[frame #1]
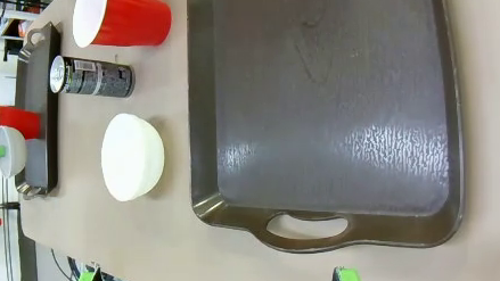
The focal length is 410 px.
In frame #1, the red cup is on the left.
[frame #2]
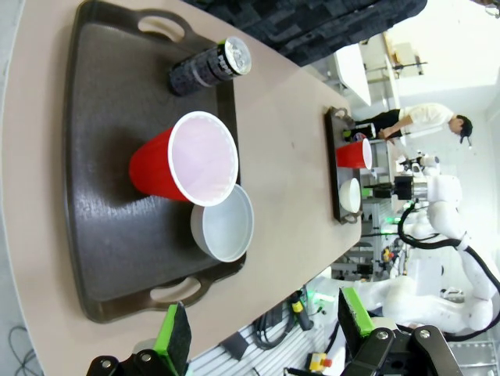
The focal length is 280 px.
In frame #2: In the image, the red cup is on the right.
